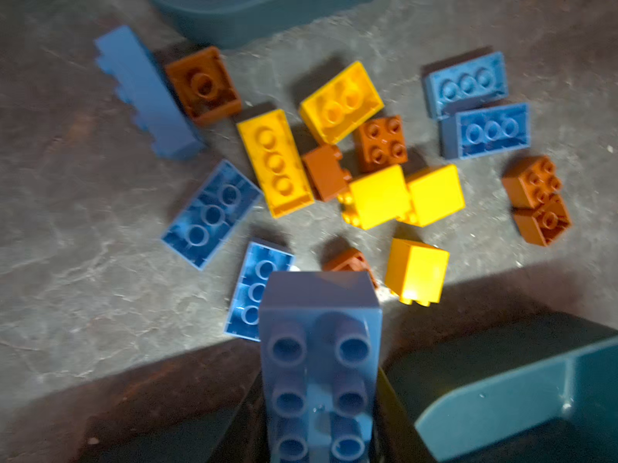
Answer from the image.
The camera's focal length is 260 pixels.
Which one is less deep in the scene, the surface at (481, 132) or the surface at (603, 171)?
the surface at (481, 132)
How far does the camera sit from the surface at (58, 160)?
17.3 centimetres
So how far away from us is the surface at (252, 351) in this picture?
21.4 centimetres
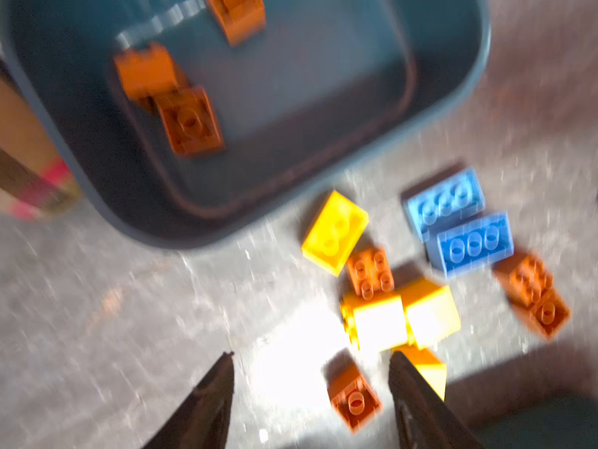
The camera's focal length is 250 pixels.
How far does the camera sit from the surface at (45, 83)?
13.5 centimetres
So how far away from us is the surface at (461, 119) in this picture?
21.3 centimetres
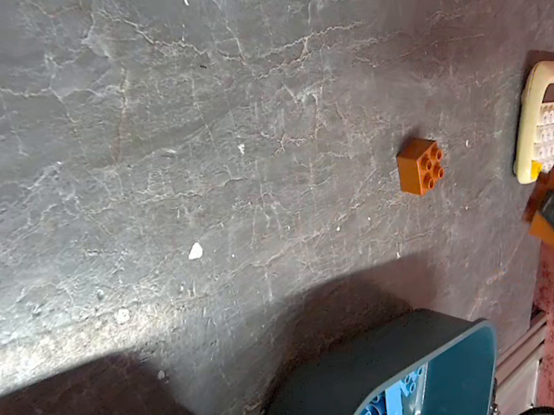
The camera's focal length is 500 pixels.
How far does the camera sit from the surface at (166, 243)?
26.0 centimetres
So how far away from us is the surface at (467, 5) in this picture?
44.2 centimetres
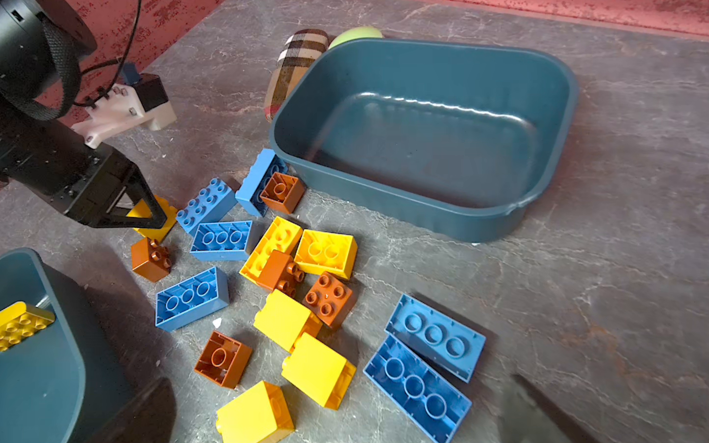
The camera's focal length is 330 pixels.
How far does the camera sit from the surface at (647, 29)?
35.3 centimetres
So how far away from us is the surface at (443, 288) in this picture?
27.3 centimetres
